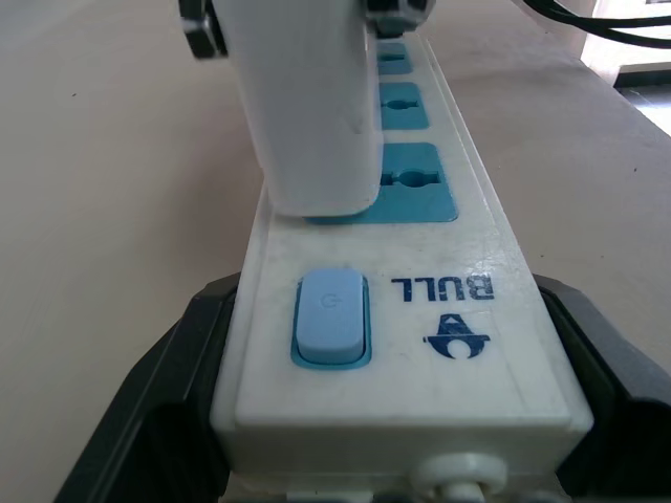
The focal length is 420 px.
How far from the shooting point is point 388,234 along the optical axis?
82 millimetres

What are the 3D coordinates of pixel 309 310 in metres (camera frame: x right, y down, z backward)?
(-0.004, 0.009, -0.066)

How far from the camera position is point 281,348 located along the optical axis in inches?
2.56

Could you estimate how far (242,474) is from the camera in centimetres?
6.7

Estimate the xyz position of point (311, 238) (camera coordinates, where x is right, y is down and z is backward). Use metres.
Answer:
(-0.005, -0.003, -0.082)

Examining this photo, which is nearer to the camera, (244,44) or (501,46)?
(244,44)

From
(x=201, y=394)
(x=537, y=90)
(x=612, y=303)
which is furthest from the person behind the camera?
(x=537, y=90)

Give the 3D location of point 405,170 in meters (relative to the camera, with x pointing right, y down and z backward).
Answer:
(0.017, -0.020, -0.098)

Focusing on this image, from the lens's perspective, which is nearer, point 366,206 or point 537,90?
point 366,206

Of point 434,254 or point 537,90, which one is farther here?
point 537,90

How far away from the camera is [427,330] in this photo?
6.7cm

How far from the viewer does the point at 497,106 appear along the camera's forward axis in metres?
0.19

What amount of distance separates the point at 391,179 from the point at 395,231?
20 mm

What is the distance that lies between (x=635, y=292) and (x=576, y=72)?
0.475ft

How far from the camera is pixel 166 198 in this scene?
0.508ft

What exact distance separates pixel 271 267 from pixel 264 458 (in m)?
0.03

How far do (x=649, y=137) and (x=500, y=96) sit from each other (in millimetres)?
64

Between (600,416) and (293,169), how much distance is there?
63mm

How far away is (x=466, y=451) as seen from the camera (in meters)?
0.06

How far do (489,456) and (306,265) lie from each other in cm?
4.3

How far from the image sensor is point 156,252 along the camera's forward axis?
0.443 feet

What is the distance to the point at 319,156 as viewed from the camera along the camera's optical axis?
7.6cm

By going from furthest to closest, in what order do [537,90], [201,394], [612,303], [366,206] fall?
[537,90] → [612,303] → [366,206] → [201,394]
